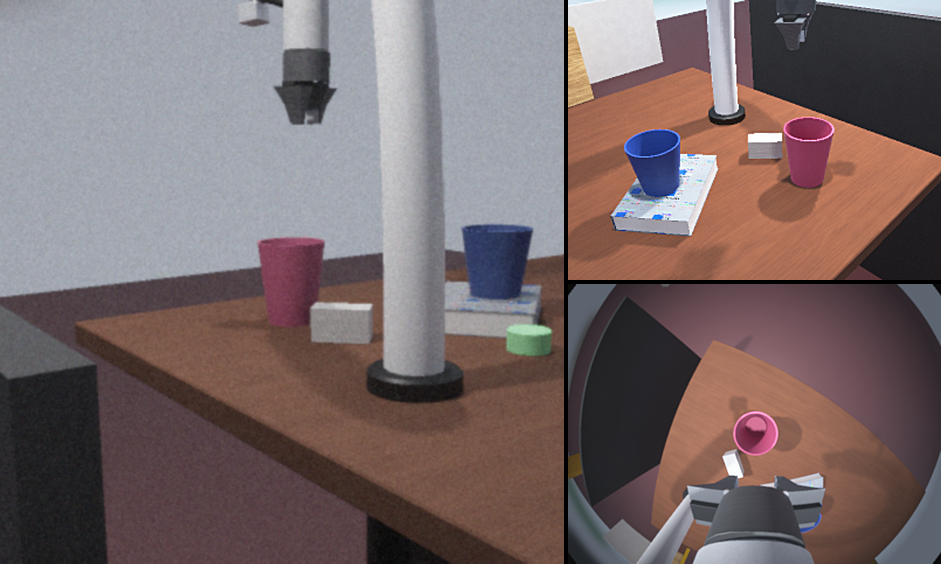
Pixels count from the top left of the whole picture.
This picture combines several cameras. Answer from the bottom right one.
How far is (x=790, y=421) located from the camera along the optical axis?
14.60 inches

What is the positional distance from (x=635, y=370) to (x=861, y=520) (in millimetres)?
1173

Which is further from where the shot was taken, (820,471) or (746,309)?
(746,309)

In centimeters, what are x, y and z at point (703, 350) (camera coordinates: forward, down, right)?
(107.6, -65.7, -45.0)

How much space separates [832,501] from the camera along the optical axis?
1.306ft

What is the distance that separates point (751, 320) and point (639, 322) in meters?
1.040

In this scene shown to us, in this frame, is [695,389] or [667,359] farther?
[667,359]

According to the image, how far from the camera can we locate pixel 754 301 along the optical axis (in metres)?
1.010

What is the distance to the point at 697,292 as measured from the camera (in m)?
0.992

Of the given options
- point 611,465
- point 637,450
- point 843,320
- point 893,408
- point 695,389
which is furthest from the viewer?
point 893,408

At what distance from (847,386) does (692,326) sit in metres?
1.592

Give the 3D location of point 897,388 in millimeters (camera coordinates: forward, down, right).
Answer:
(1060, -441, 1787)

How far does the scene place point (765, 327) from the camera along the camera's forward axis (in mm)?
1046

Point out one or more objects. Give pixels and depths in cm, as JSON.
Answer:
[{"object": "cup", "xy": [755, 434], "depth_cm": 37.2}, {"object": "block", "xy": [733, 463], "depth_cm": 34.5}]

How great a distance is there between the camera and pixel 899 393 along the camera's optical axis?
1066mm

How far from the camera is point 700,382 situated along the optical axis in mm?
363

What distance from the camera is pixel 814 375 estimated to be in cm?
108.5

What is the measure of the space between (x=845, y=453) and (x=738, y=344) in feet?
3.685
